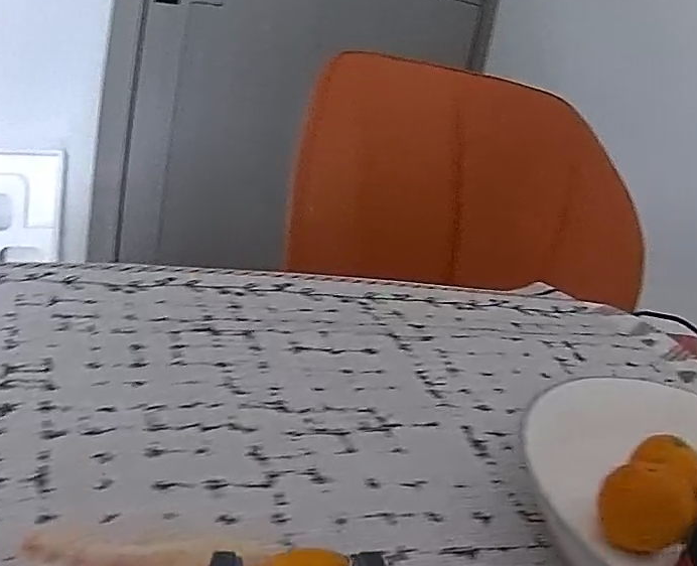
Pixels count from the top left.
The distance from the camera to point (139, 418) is 30.9 cm.
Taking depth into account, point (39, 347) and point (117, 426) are 8.2 cm apart.
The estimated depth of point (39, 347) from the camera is 35.3 cm.
